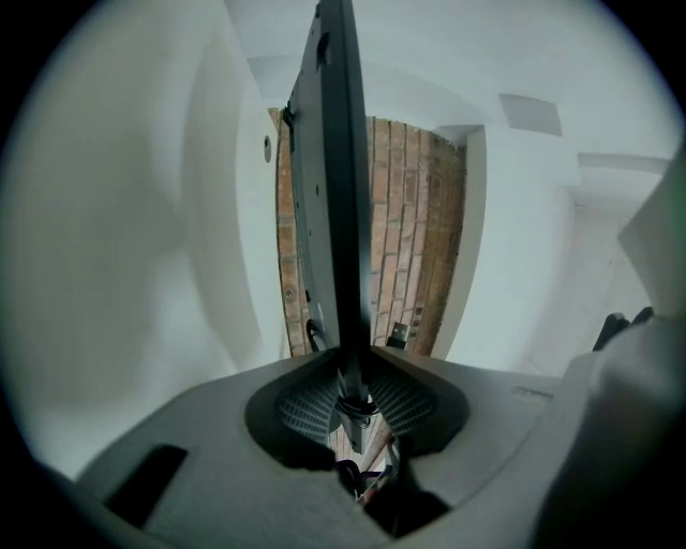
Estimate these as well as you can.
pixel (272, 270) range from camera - 45.8 cm
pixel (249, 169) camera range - 25.5 cm
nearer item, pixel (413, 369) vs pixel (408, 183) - pixel (413, 369)
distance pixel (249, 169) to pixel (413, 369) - 37.9 cm
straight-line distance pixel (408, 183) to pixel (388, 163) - 10.3 cm
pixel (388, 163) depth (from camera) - 48.4 cm
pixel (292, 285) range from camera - 54.1 cm
